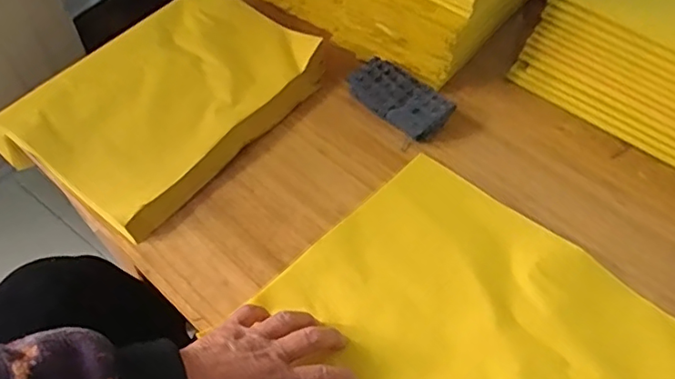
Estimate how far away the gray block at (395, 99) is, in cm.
59.4
